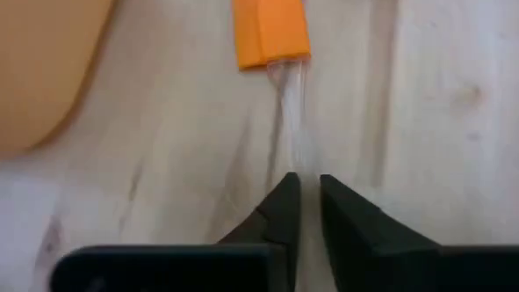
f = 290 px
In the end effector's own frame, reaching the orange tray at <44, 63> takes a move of nine centimetres left, five centimetres up and zero centimetres forward.
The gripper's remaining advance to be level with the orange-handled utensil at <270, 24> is three centimetres.
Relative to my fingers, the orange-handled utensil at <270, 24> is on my left.
